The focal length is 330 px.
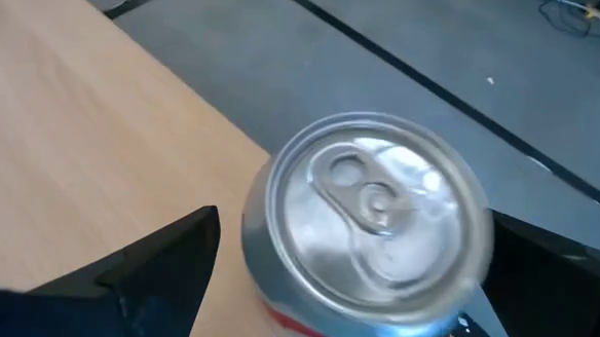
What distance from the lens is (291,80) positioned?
58.47 inches

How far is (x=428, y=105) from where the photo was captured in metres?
1.522

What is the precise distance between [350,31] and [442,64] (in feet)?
1.615

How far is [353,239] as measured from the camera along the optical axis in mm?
78

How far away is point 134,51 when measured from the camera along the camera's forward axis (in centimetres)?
25.2

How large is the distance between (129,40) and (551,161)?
173.5cm

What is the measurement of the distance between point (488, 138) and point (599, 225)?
553mm

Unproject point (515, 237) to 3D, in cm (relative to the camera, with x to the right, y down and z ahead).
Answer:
(5.3, 1.7, 8.0)

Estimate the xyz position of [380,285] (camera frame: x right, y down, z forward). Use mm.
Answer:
(18, 26, 75)

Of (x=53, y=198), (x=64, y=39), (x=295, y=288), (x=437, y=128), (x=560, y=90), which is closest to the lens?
(x=295, y=288)

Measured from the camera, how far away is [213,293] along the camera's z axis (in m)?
0.185

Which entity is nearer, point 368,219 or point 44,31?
point 368,219

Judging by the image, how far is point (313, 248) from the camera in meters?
0.078

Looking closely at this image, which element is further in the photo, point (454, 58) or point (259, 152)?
point (454, 58)

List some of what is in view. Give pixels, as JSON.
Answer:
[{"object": "red band", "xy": [308, 332]}]

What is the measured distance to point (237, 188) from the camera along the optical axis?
21.4 centimetres

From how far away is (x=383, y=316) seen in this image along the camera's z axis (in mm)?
73

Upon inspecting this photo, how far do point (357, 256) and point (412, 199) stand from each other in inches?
0.80
